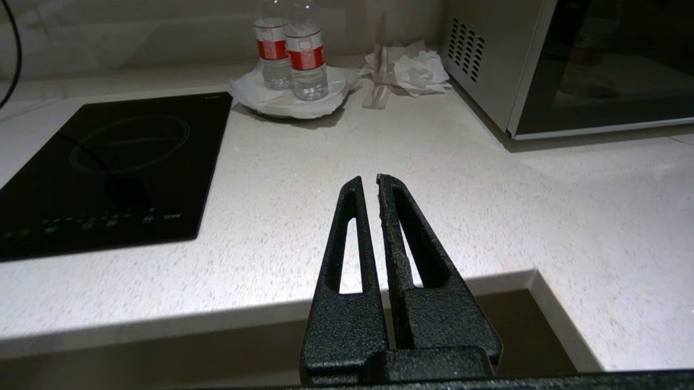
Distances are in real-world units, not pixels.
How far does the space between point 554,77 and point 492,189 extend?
174 millimetres

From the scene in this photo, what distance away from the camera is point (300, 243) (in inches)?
16.84

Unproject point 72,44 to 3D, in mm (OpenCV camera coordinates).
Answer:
(-560, -312, 707)

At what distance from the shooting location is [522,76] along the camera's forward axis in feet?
1.612

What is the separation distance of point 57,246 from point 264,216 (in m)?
0.250

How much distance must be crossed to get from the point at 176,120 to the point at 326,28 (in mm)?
366

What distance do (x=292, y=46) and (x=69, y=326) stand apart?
48.8 cm

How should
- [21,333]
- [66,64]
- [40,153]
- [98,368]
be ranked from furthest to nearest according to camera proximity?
[66,64], [40,153], [98,368], [21,333]

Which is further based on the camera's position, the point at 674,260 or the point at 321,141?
the point at 321,141

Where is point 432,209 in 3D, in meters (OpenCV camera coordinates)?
(0.112, 0.016, 0.466)

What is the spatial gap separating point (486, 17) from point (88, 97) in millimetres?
812

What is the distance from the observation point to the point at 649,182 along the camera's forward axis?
495 millimetres

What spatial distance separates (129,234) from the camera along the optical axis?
1.437 feet

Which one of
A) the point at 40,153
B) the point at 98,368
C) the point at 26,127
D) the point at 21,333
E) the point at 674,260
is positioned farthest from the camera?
the point at 26,127

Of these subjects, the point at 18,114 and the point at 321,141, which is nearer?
the point at 321,141

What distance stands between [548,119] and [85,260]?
0.647m

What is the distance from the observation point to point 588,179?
505mm

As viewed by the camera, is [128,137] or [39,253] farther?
[128,137]

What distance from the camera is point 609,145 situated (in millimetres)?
568

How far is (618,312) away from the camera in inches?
13.68

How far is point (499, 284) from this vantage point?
400 millimetres

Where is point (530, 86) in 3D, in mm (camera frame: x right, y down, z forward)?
(251, -153, 481)

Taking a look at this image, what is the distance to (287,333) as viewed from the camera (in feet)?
1.522
